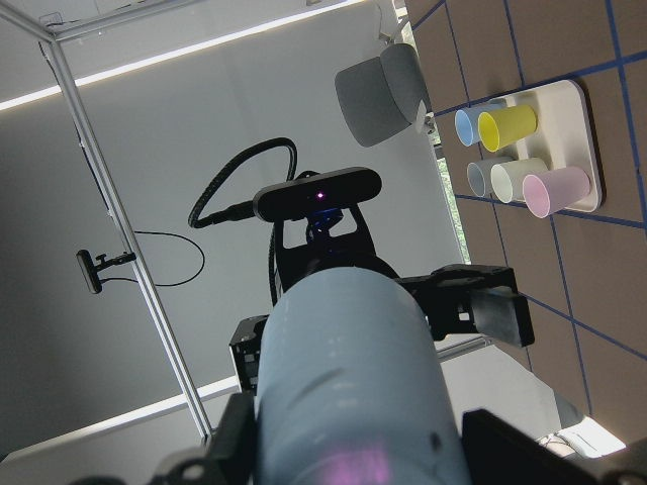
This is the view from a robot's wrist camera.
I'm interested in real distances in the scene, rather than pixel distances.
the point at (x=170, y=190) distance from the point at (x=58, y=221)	0.57 m
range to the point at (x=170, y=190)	2.39 m
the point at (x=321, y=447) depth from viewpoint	0.12 m
